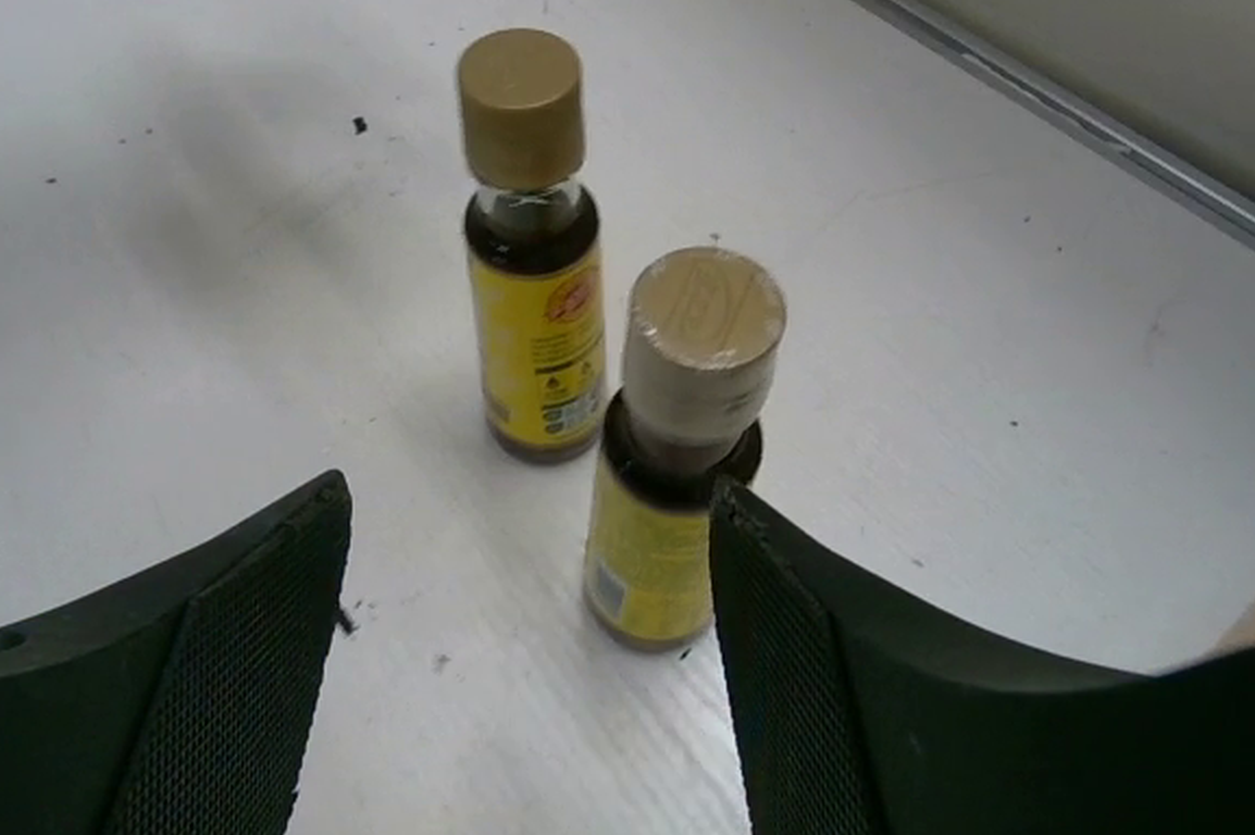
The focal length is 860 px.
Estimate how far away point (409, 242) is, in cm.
36.1
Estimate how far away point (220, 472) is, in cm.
30.6
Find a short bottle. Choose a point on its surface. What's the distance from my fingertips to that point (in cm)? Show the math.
Where the fingertips would meet: pixel (525, 494), depth: about 14.9 cm
Short bottle: pixel (529, 214), depth: about 20.9 cm
Forward = object depth - fingertip depth = 20.9 - 14.9 = 6.0 cm
Right of the fingertips: about -0.2 cm
Down from the fingertips: about -6.2 cm
Distance = sqrt(forward^2 + right^2 + down^2) = sqrt(6.0^2 + (-0.2)^2 + (-6.2)^2) = 8.6 cm
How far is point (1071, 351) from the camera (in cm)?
32.5
